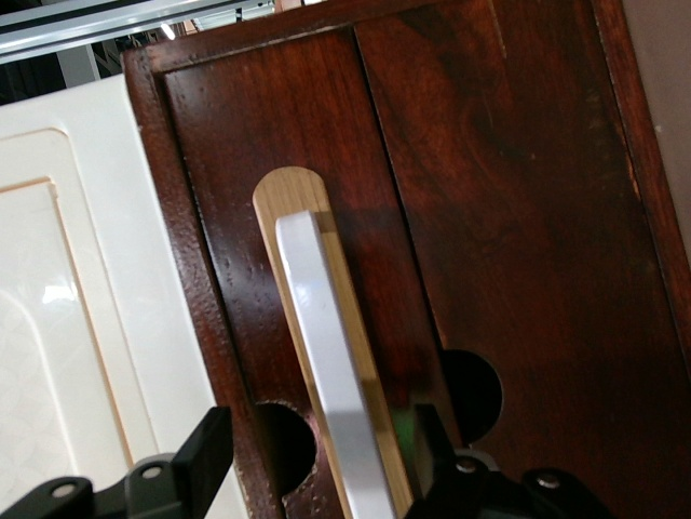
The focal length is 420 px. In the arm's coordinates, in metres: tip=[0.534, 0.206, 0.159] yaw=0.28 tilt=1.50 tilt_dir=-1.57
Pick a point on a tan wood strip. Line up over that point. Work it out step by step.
Tan wood strip: at (288, 199)
Spot straight below the gripper: (317, 399)
Offset right in the picture ≈ -0.080 m
Offset up in the picture ≈ 0.005 m
Picture right, in the arm's axes = (cos(yaw), sin(yaw)) = (cos(0.28), sin(0.28)) = (0.961, 0.276)
Picture up, in the arm's axes = (-sin(yaw), cos(yaw)) = (-0.276, 0.961)
Move = offset right × picture right + offset up × picture up = -0.080 × (0.961, 0.276) + 0.005 × (-0.276, 0.961) = (-0.078, -0.017) m
Target = tip + move = (0.534, 0.206) + (-0.078, -0.017) = (0.456, 0.189) m
Distance to move = √((-0.078)² + (-0.017)²) = 0.080 m
Lined up before moving (within 0.02 m)? 0.080 ≥ 0.02, so no
